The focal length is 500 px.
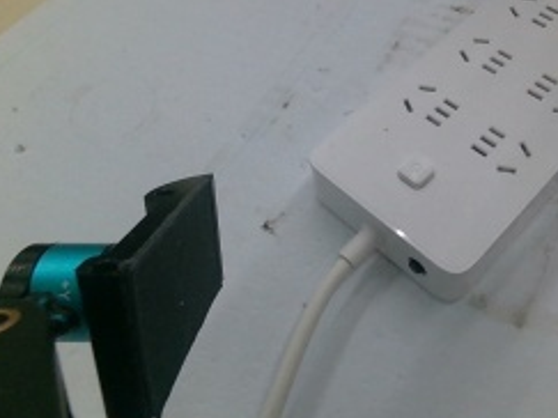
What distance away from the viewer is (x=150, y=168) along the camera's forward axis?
0.274 m

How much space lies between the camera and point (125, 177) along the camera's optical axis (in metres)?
0.274

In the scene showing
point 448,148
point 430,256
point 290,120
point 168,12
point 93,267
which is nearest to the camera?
point 93,267

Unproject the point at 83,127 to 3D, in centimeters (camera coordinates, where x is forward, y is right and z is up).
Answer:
(29.9, -10.9, 4.6)

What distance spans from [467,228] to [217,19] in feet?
0.728

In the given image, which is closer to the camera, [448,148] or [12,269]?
[12,269]

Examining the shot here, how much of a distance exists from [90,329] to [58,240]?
20.2 centimetres

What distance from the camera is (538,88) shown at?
215 millimetres

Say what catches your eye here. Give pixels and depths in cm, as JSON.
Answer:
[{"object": "strip", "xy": [504, 97], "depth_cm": 21.6}]

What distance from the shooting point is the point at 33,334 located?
0.067m

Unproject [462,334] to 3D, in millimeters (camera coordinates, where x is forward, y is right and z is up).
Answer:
(196, 75, -51)

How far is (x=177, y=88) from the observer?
302mm

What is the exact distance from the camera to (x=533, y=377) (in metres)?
0.182

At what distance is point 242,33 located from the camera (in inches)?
12.45

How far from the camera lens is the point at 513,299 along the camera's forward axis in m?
0.198

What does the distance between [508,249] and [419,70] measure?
0.095 metres

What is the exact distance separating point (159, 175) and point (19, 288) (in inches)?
7.52

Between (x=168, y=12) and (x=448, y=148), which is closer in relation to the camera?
(x=448, y=148)
